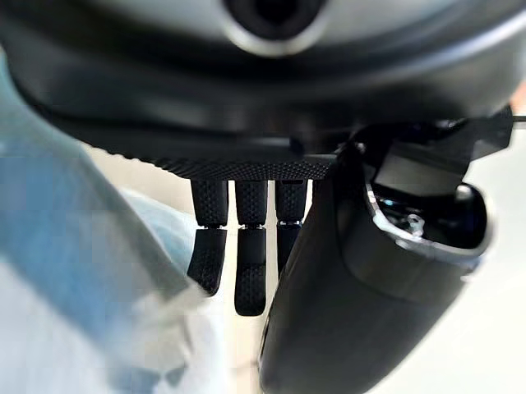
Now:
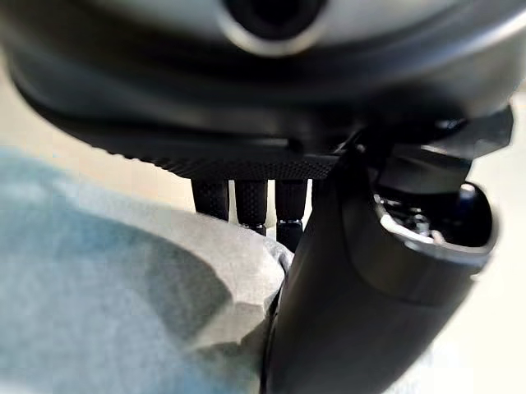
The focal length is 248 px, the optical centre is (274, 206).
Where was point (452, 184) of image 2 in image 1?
on the gripper
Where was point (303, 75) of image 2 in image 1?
on the gripper
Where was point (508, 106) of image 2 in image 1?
on the gripper
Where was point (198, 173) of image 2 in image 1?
on the gripper
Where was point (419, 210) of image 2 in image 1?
on the gripper
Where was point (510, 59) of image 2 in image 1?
on the gripper
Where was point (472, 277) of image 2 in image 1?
on the gripper
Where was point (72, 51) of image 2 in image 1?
on the gripper
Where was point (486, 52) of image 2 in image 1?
on the gripper
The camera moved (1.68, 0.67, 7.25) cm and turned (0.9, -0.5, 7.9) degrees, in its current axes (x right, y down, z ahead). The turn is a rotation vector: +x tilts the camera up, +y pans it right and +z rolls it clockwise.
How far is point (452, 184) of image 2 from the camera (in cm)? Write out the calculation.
Match in image 1: it moves with the camera, so can't triangulate
Estimated depth ≈ 6.3 cm
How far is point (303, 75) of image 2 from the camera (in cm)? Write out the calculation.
Match in image 1: it moves with the camera, so can't triangulate
Estimated depth ≈ 4.7 cm
